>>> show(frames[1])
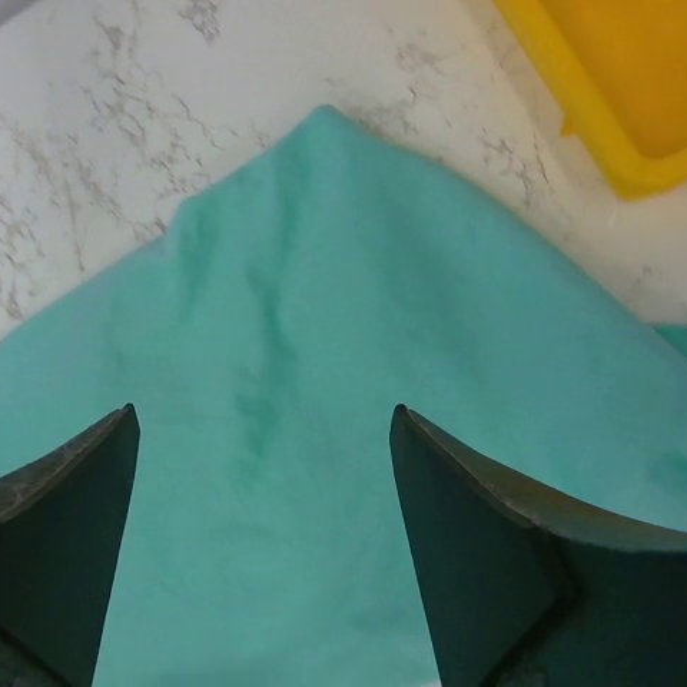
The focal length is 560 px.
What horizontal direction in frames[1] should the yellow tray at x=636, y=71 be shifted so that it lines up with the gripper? left
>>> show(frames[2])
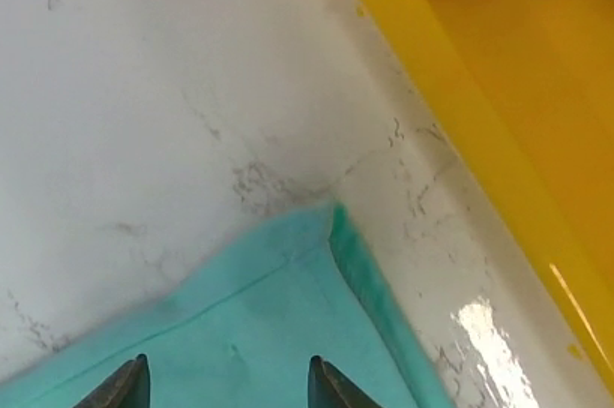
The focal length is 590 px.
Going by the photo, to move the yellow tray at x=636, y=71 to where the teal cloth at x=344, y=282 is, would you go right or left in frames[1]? left
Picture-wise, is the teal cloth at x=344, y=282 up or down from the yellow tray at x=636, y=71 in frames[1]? down
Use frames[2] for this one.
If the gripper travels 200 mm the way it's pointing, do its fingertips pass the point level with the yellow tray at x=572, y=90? yes
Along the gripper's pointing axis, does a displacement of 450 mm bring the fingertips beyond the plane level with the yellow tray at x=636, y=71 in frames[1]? yes
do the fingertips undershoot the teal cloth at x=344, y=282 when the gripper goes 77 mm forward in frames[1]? yes
